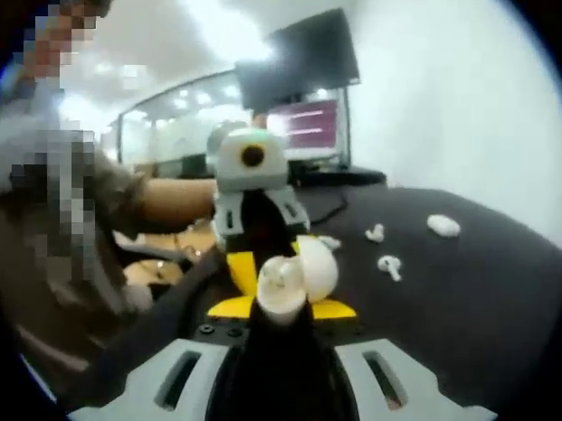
**Question:** Let me know the depth of the closed case near <442, 226>. (Unit: inches)
**Answer:** 8.3

**Question:** quick q: the spot at <423, 321> farther from cam than the spot at <366, 292>? True or false?
**Answer:** False

**Question:** Quick one: depth of the spot at <149, 318>? (Unit: inches)
**Answer:** 4.2

**Question:** What is the depth separation between the earphones near <376, 234> and the monitor near <300, 60>, the farther of the two? (Unit: inches)
**Answer:** 15.2

**Question:** Depth of the spot at <377, 95> from the viewer? (Unit: inches)
**Answer:** 45.4

